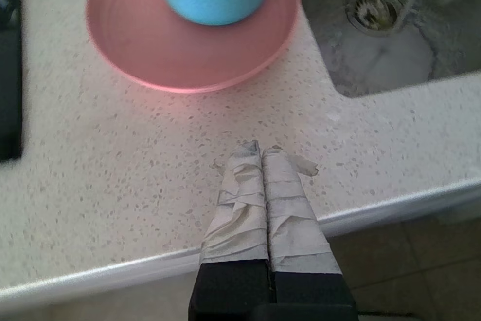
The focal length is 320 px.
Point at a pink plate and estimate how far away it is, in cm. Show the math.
Position in the image: (179, 56)
Endpoints: (93, 41), (288, 41)
Size in the image = 288 − 93 = 195 px
True size ≈ 16.5 cm
Depth = focal length × true size / size in the image = 320 × 16.5 / 195 = 27.1 cm
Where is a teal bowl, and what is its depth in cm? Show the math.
Position in the image: (209, 7)
Endpoints: (170, 7), (258, 7)
Size in the image = 258 − 170 = 88 px
True size ≈ 8.1 cm
Depth = focal length × true size / size in the image = 320 × 8.1 / 88 = 29.5 cm
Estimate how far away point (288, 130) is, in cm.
27.5
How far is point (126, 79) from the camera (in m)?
0.292
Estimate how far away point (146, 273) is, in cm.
26.4
